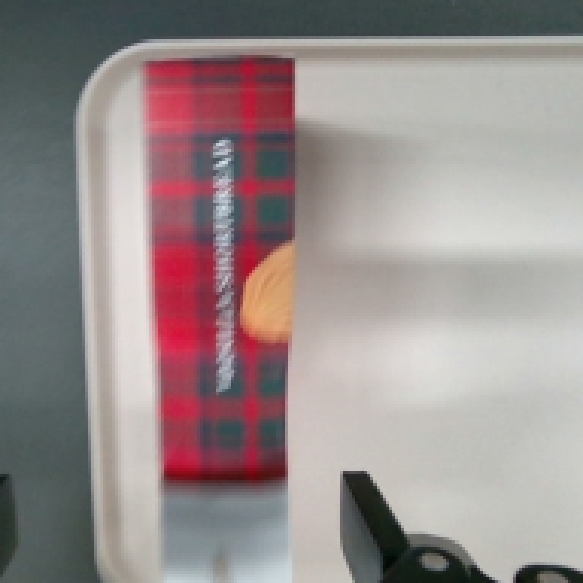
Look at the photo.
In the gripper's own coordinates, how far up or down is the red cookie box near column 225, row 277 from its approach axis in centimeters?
5.8 cm up.

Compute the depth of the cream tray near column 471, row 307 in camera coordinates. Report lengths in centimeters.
26.0 cm.

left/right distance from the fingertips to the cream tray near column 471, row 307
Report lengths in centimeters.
13.2 cm right.

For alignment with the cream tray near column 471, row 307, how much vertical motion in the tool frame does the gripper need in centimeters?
3.2 cm up.

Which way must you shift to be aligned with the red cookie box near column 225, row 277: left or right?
Right.

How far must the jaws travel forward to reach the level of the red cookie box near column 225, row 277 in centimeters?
0.7 cm.

